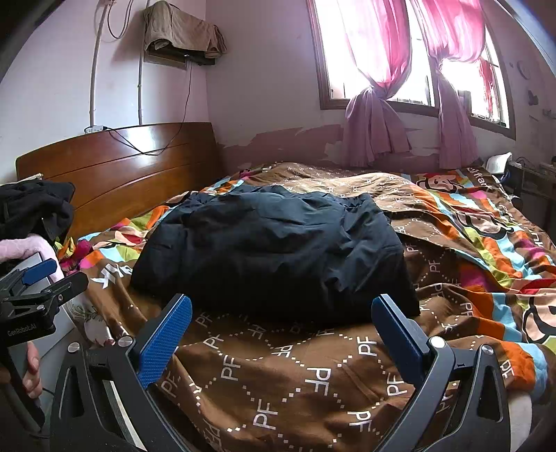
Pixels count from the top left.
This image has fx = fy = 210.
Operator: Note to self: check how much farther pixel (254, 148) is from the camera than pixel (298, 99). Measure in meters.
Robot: By about 0.253 meters.
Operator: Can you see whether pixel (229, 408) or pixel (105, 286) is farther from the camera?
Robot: It would be pixel (105, 286).
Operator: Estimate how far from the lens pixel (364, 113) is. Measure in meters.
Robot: Looks like 1.184 meters.
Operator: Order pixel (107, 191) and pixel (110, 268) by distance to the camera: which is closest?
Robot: Pixel (110, 268) is in front.
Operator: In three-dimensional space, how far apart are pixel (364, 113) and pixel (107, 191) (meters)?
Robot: Straight line: 1.566 meters.
